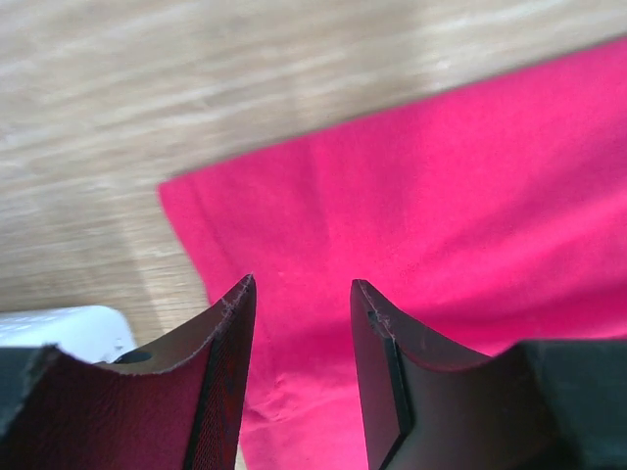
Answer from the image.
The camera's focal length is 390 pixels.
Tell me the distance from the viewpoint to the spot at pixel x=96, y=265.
22.5 cm.
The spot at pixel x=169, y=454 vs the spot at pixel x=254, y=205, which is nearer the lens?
The spot at pixel x=169, y=454.
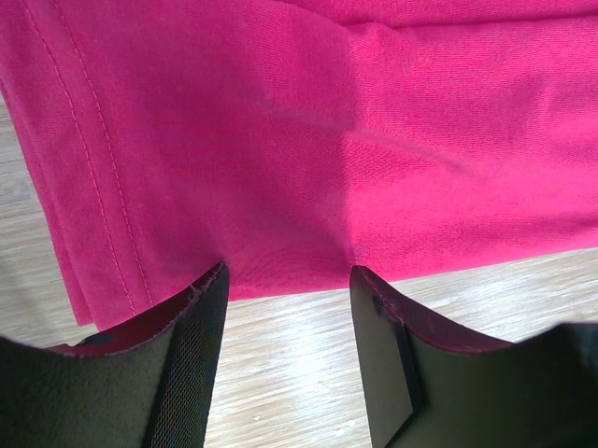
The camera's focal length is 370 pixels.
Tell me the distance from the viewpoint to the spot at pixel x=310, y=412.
21.3 cm.
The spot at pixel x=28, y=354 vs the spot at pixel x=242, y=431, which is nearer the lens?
The spot at pixel x=28, y=354.
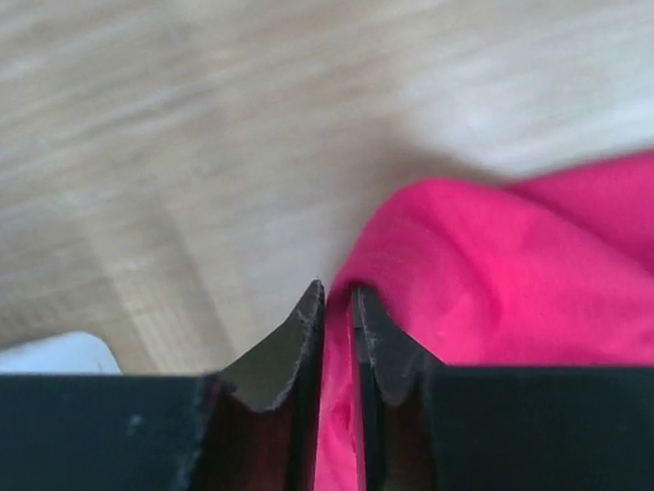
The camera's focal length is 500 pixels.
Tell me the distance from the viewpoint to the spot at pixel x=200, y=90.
23.1 cm.
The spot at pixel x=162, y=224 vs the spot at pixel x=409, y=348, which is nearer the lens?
The spot at pixel x=409, y=348.
